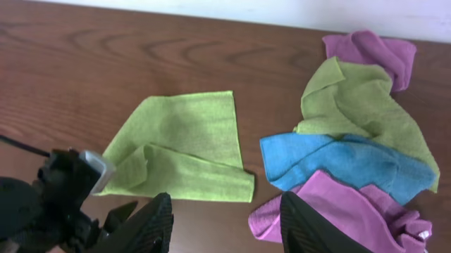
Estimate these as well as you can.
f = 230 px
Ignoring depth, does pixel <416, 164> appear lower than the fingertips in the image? No
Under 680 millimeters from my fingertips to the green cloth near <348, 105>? Yes
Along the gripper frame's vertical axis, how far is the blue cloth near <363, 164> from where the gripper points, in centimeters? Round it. 14 down
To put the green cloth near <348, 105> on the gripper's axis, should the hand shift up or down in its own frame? down
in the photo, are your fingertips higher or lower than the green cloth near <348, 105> Lower
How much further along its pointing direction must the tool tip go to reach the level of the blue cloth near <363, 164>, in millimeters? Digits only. 244
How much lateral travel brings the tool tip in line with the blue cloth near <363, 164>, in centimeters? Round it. 23 to the right
